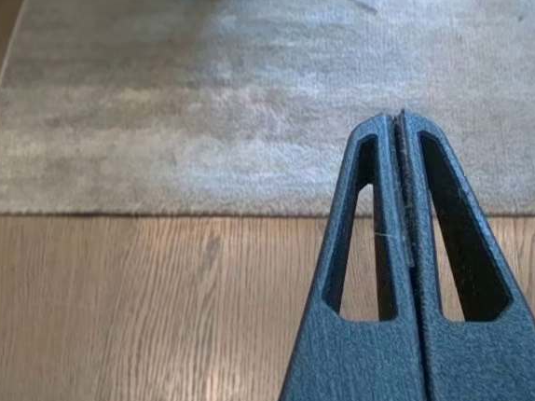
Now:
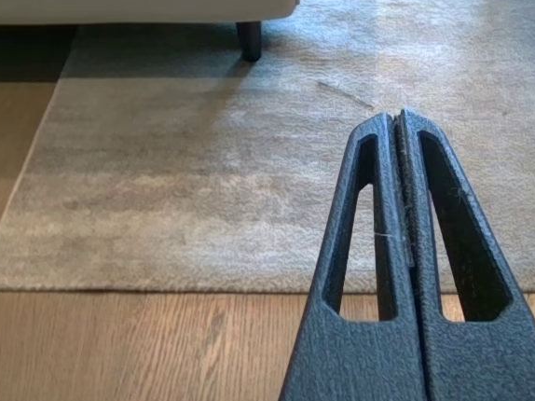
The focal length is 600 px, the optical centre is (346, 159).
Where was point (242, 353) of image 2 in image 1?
[240, 279]
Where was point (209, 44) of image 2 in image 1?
out of view
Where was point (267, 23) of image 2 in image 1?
out of view
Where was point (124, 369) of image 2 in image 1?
[119, 296]
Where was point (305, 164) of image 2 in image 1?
[302, 76]
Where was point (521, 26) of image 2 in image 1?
out of view
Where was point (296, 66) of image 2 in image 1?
out of view
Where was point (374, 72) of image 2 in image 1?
out of view
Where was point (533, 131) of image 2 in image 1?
out of view
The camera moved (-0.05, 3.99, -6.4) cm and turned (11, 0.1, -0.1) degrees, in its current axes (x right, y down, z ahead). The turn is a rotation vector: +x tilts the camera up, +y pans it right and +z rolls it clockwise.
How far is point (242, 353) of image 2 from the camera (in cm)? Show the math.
In image 1: (240, 279)
Lens distortion: small
Without the rotation = (240, 279) rotated by (-11, -0.1, 0.1) degrees = (232, 405)
Shift in y = 405 - 353 = 52 px
Pixels from centre = 405 - 159 = 246 px
Depth = (focal length × move down - pixels from centre × move ahead) / shift = (600 × 3.99 - 246 × (-6.4)) / 52 = (2394 - (-1574.4)) / 52 = 3968.4 / 52 = 76.3 cm
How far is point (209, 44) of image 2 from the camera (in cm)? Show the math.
In image 1: out of view, so can't triangulate
Estimated depth ≈ 110.1 cm
